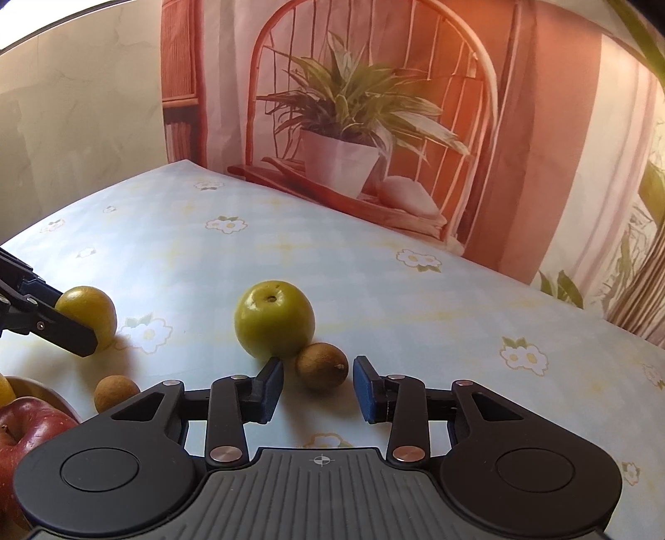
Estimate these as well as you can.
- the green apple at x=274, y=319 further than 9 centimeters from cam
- yep
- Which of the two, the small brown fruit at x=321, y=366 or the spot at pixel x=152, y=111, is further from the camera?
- the spot at pixel x=152, y=111
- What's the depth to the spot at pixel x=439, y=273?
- approximately 27.5 centimeters
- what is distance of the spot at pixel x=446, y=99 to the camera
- approximately 30.0 centimeters
